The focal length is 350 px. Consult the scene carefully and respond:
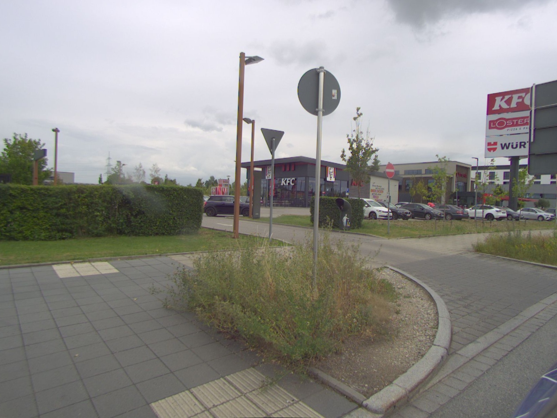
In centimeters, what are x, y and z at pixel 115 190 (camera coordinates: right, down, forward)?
(-469, -52, 986)

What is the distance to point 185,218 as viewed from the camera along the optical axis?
11058 mm

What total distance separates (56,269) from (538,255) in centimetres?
1134

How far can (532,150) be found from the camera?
14.0 m

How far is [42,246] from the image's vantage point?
7.62 meters

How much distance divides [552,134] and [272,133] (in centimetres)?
1133

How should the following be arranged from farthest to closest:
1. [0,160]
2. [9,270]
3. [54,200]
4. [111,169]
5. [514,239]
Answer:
[111,169], [0,160], [514,239], [54,200], [9,270]

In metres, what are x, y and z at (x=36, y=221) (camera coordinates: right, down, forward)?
(-6.19, 0.31, 8.77)

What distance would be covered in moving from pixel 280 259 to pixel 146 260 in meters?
2.75

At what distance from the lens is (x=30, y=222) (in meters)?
8.65

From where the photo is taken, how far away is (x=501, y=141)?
5735 cm

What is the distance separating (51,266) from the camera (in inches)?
232

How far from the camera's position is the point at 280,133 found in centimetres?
1047

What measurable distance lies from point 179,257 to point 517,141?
64.3 metres

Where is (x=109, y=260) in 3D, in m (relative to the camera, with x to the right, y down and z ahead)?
(-3.23, 0.95, 6.58)

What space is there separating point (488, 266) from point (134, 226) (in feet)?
31.1

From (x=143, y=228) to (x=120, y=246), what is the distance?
2.34m

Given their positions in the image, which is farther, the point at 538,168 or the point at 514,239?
the point at 538,168

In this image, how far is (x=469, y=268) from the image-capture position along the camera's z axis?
7785mm

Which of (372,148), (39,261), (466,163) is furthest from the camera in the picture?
(466,163)

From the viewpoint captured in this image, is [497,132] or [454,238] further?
[497,132]

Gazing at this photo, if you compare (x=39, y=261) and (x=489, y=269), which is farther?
(x=489, y=269)

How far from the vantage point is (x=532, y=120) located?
14.0 metres
